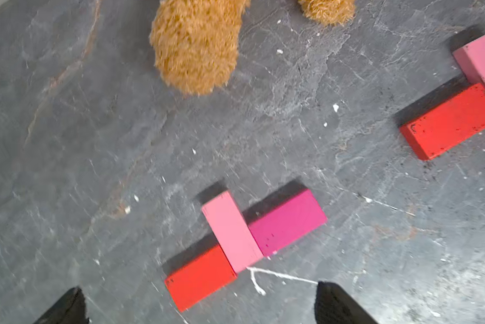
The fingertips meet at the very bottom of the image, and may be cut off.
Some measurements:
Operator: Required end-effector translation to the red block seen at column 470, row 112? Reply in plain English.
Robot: Head 0.204 m right, 0.010 m up and 0.139 m forward.
